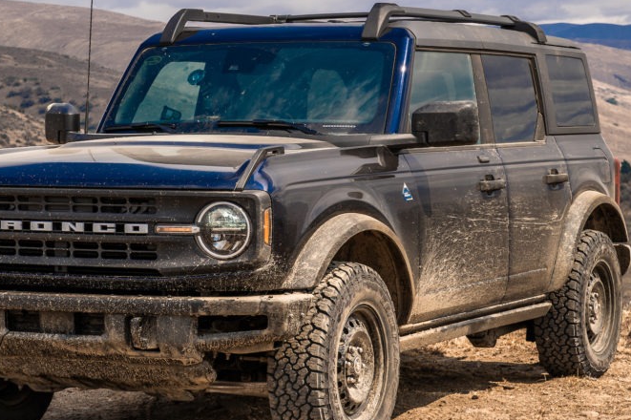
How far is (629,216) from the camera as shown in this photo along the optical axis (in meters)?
39.6

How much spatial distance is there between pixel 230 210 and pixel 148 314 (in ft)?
1.88

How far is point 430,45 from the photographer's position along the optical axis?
21.5ft

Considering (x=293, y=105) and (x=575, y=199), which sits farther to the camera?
(x=575, y=199)

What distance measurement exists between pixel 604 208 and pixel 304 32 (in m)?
3.11

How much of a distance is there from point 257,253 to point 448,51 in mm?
2419

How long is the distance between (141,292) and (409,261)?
1.53 m

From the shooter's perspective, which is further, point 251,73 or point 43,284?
point 251,73

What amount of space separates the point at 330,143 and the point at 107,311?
1525mm

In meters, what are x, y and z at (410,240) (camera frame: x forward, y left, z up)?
(5.99, -0.50, -0.16)

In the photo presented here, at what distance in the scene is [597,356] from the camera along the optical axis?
821 cm

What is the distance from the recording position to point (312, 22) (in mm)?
6945

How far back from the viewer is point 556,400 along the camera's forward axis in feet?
23.9

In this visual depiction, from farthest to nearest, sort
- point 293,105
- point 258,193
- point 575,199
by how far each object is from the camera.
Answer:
point 575,199
point 293,105
point 258,193

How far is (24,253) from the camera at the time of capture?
5.33m

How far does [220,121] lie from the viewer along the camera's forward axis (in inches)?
249

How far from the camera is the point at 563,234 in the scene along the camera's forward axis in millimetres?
7724

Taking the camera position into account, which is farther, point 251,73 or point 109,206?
point 251,73

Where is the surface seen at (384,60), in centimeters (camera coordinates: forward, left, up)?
(629, -38, 82)

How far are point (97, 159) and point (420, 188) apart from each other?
178 cm

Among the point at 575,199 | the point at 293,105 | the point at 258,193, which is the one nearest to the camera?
the point at 258,193

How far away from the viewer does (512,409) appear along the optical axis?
6.97m

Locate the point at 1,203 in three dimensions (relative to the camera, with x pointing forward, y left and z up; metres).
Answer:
(5.37, 1.49, 0.03)
